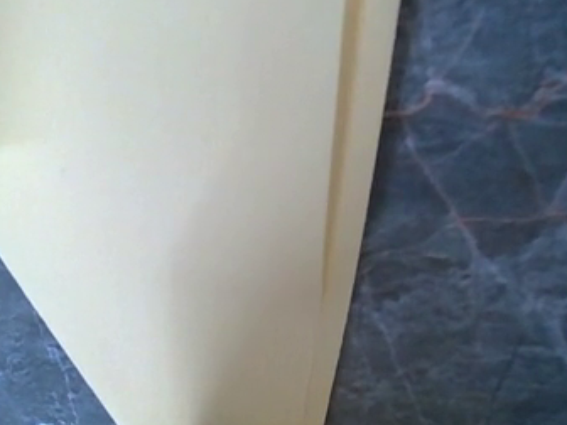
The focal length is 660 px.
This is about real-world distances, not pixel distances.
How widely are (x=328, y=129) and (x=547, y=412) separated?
0.037m

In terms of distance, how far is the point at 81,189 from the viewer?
0.269 feet

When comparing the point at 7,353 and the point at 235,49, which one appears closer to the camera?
the point at 235,49

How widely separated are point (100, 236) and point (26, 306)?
2.1 cm

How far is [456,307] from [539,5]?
3.0cm

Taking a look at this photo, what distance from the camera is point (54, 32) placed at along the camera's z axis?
75 millimetres

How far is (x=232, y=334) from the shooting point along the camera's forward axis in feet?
0.264

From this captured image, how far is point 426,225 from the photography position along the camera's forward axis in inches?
2.69

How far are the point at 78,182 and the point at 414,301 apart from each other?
0.043m

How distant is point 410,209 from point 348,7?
21 millimetres

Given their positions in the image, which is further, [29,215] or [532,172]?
[29,215]

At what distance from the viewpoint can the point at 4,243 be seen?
0.301ft

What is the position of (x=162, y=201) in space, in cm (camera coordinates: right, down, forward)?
(-1.4, -0.1, 7.8)

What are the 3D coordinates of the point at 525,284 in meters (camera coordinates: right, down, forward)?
(0.023, 0.007, 0.067)

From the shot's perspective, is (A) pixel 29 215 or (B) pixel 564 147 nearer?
(B) pixel 564 147

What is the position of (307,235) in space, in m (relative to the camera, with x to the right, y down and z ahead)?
(0.003, 0.003, 0.073)

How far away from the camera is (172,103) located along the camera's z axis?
0.073 metres

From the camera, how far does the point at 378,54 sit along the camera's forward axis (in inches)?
2.53

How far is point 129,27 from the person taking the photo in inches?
2.83

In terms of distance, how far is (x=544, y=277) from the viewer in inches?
2.59
